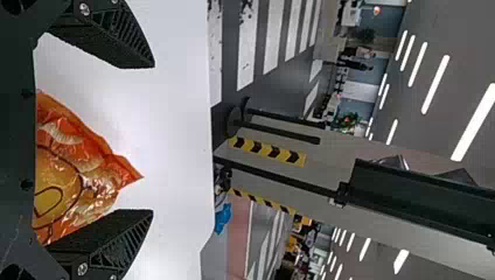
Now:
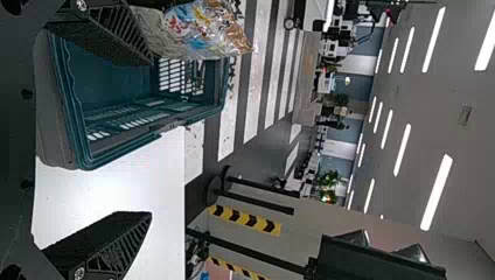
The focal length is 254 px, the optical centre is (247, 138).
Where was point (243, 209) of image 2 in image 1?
[265, 140]
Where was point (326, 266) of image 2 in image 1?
[359, 190]
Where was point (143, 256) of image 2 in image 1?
[161, 132]
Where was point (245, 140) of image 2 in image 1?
[265, 71]
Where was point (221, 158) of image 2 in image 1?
[240, 87]
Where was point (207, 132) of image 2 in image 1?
[225, 54]
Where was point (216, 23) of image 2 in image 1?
out of view
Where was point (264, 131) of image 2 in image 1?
[284, 63]
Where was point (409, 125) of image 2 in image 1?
[447, 56]
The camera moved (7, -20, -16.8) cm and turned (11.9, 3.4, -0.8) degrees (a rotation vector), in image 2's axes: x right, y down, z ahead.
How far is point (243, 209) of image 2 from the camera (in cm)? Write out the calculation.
Match in image 1: (265, 140)
Lens distortion: small
With the camera's turn undone = (265, 140) rotated by (-11.9, -3.4, 0.8) degrees = (250, 194)
Disparity in y = 194 - 209 = -15 px
Pixels from centre = 194 - 138 = 56 px
Depth = (focal length * move down - pixels from centre * move ahead) / disparity = (254 * (-20) - 56 * (-16.8)) / (-15) = (-5080 - (-940.8)) / (-15) = -4139.2 / (-15) = 275.9 cm
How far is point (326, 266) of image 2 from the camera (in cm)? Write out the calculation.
Match in image 1: (359, 190)
Lens distortion: small
With the camera's turn undone = (359, 190) rotated by (-11.9, -3.4, 0.8) degrees = (347, 248)
Disparity in x = 347 - 326 = 21 px
Pixels from centre = 347 - 247 = 100 px
Depth = (focal length * move right - pixels from centre * move ahead) / disparity = (254 * 7 - 100 * (-16.8)) / 21 = (1778 - (-1680)) / 21 = 3458 / 21 = 164.7 cm
